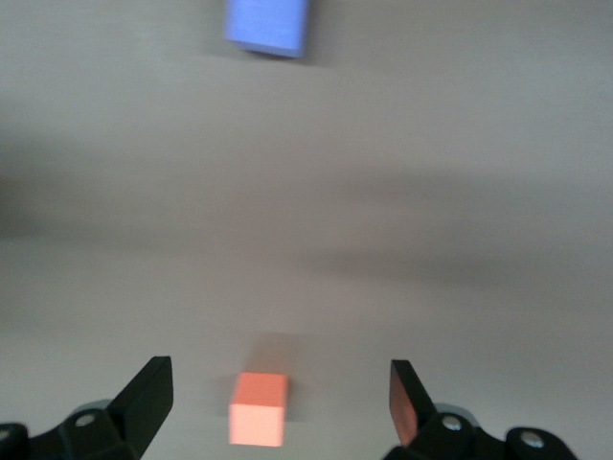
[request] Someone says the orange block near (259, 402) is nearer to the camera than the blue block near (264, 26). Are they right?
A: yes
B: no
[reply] B: no
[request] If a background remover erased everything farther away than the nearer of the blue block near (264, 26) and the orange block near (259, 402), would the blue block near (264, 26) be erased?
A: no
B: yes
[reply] A: no
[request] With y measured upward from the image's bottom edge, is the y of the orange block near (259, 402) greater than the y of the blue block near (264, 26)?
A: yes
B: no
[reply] B: no
